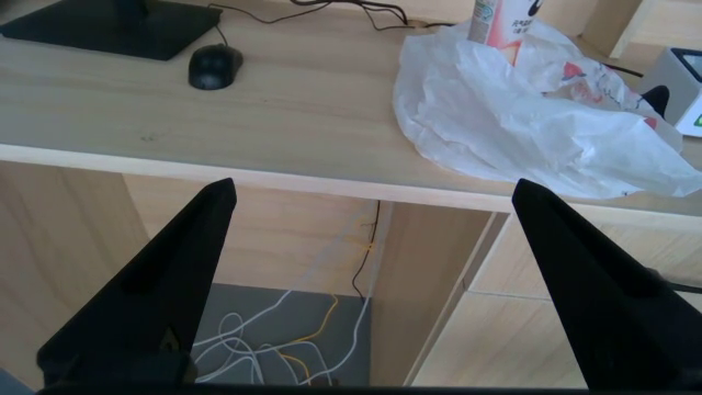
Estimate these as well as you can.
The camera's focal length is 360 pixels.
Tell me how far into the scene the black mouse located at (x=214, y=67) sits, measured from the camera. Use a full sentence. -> The photo places the black mouse located at (x=214, y=67) at a depth of 39.9 cm.
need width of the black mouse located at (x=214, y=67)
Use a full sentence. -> Side to side, the width of the black mouse located at (x=214, y=67) is about 5.6 cm.
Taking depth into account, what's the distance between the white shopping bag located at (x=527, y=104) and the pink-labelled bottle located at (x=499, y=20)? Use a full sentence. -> Going straight from the white shopping bag located at (x=527, y=104) to the pink-labelled bottle located at (x=499, y=20) covers 14.2 cm.
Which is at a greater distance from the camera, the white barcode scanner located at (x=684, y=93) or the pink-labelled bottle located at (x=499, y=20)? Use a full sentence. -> For the white barcode scanner located at (x=684, y=93) versus the pink-labelled bottle located at (x=499, y=20), the deeper object is the white barcode scanner.
